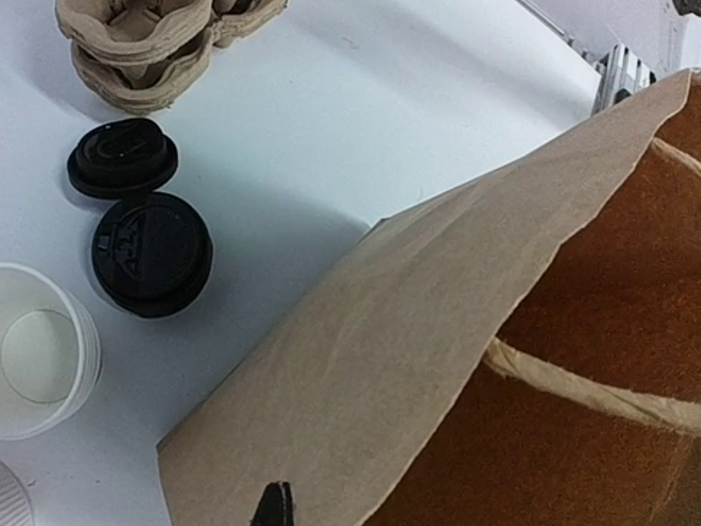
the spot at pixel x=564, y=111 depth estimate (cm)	57.5
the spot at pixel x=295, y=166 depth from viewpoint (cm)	42.6
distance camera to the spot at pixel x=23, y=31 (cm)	36.8
